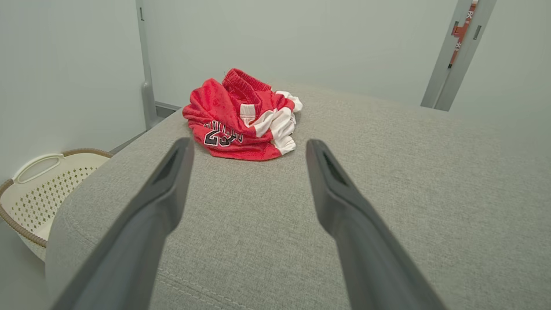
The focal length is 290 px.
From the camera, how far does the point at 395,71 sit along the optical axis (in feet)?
2.77

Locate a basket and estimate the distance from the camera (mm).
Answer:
(43, 189), 642 mm

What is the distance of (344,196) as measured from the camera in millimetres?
85

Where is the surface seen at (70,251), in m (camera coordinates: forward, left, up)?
(0.272, 0.211, -0.101)

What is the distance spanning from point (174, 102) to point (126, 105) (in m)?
0.32

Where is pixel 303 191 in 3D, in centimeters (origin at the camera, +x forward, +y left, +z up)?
(31.8, -3.0, -3.9)

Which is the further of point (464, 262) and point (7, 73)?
point (7, 73)

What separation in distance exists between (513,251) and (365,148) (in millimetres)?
177

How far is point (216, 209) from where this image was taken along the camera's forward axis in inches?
11.40

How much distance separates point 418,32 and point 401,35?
0.133 ft

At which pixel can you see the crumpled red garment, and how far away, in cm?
[241,119], 36.2 cm

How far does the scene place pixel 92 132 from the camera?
2.427 feet

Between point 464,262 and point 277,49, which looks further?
point 277,49

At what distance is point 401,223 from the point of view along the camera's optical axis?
0.30 meters

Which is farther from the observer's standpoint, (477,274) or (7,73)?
(7,73)

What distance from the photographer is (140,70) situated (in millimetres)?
828

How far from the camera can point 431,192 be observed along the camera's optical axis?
33.6 cm

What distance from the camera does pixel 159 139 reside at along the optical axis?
15.06 inches

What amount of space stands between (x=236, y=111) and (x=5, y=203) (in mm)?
595
